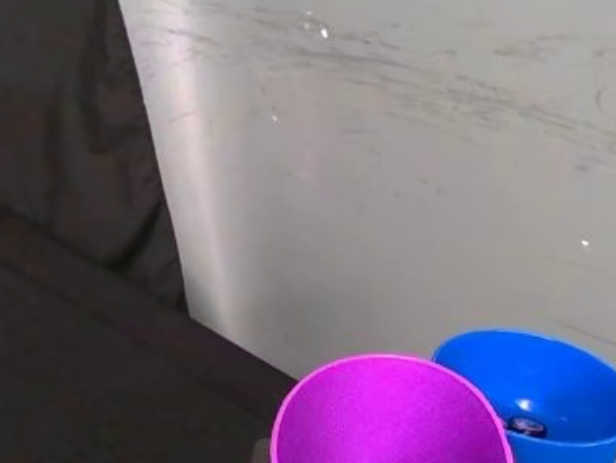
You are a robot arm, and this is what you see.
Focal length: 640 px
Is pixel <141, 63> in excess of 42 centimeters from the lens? Yep
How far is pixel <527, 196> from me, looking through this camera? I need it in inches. Looks like 23.1 inches.
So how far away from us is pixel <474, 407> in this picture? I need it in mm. 151 millimeters.
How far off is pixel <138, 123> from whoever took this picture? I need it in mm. About 821 millimeters from the camera.
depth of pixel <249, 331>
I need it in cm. Its depth is about 103.4 centimeters.
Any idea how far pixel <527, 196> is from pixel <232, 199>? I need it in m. That's roughly 0.463 meters.
